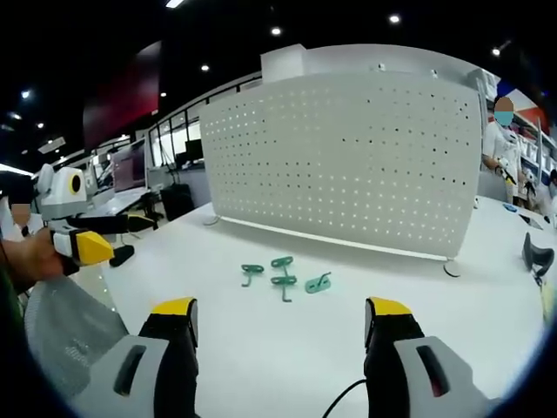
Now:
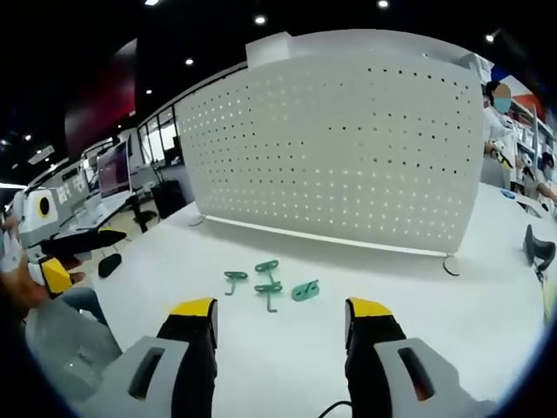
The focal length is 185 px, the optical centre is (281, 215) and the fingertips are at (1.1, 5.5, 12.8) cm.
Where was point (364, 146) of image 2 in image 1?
[373, 157]
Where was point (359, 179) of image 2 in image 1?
[368, 186]
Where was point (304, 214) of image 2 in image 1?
[317, 217]
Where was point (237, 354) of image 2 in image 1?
[252, 342]
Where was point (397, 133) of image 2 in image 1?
[403, 146]
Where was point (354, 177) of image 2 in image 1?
[364, 184]
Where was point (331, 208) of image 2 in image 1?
[342, 212]
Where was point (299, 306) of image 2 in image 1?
[312, 297]
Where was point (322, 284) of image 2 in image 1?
[333, 278]
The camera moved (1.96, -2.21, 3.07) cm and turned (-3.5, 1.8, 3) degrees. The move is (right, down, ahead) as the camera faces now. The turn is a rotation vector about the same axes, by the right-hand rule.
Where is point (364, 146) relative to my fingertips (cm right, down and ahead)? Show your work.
Match in image 1: (373, 157)
Lens distortion: too large to triangulate
Depth by eye ≈ 26.4 cm
Right of the camera ≈ 13.5 cm
Down from the camera ≈ -11.2 cm
From the fingertips = (right, down, depth) - fingertips = (13.5, -11.2, 26.4) - (1.1, 5.5, 12.8) = (12.4, -16.7, 13.6) cm
Would closing now pinch that exact spot? no
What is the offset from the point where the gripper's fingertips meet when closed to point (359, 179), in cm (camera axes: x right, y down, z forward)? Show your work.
Match in image 1: (368, 186)
Lens distortion: small
Without the rotation = (368, 186) rotated by (3.5, -1.8, -3) degrees = (360, 170)
Shift in y = 170 - 179 = -9 px, too small to triangulate
Depth by eye ≈ 29.5 cm
Right of the camera ≈ 13.5 cm
Down from the camera ≈ -6.2 cm
From the fingertips = (right, down, depth) - fingertips = (13.5, -6.2, 29.5) - (1.1, 5.5, 12.8) = (12.4, -11.7, 16.7) cm
Would closing now pinch that exact spot? no
